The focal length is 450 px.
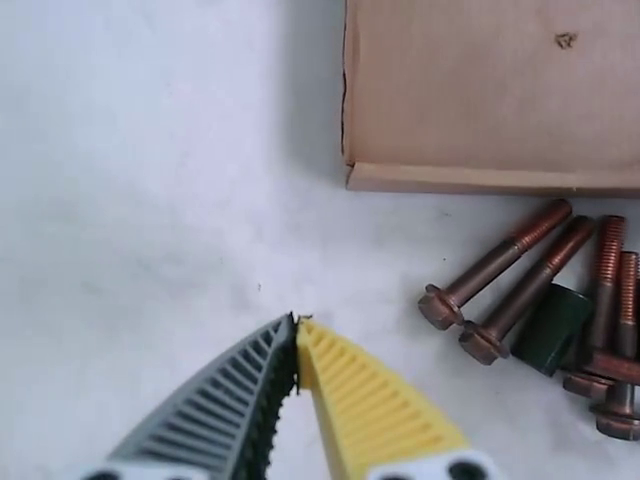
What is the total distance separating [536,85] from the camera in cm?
19.3

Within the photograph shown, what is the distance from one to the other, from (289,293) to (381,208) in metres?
0.054

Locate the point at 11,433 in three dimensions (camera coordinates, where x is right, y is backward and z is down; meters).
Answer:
(-0.126, -0.183, 0.079)

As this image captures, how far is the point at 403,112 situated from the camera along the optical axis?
18.9 cm

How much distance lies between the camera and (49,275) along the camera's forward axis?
0.187 metres

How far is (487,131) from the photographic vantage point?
0.191m

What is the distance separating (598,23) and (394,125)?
101 millimetres

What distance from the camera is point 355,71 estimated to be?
0.616 ft

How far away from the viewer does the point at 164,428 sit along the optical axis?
0.085 m

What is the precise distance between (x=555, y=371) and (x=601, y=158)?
9.3 cm

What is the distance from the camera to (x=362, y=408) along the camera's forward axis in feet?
0.307

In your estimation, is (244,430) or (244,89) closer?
(244,430)

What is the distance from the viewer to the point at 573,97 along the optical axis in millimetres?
195

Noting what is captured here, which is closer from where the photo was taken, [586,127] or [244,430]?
[244,430]

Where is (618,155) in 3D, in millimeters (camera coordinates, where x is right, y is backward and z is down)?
(128, -194, -36)

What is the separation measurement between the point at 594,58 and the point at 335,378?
0.602 feet

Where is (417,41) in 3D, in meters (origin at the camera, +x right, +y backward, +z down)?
(0.040, -0.188, -0.083)

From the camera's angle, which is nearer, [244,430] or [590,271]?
[244,430]

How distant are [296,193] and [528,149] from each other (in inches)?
3.93

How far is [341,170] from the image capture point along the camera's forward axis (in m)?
0.195

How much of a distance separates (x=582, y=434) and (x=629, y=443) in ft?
0.074
